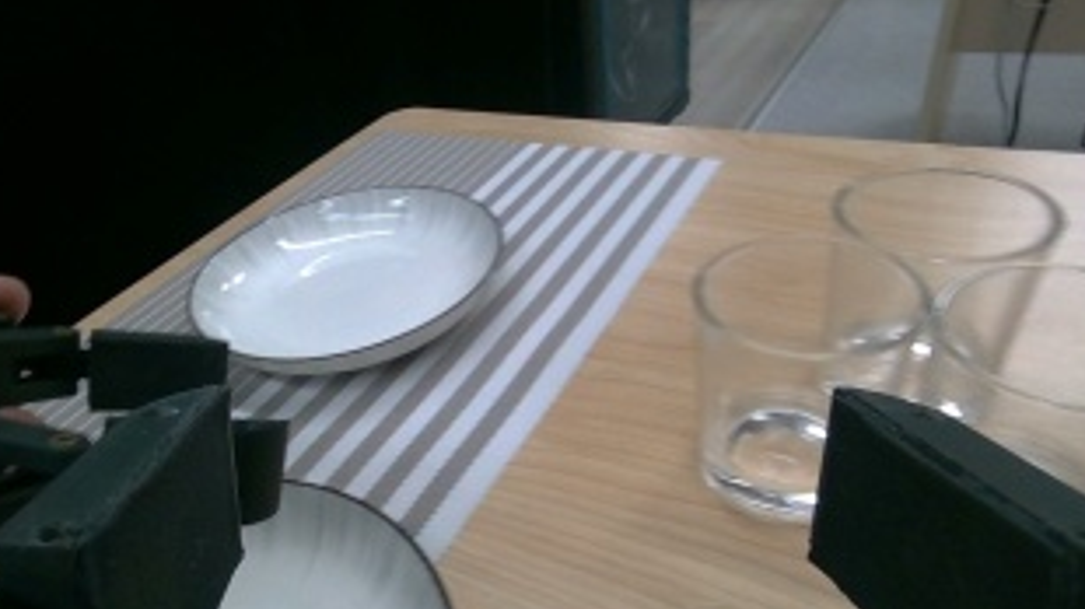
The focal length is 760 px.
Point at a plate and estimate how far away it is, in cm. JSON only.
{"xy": [348, 278], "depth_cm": 47.6}
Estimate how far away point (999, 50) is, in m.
1.35
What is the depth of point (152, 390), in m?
0.23
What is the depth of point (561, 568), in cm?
28.6
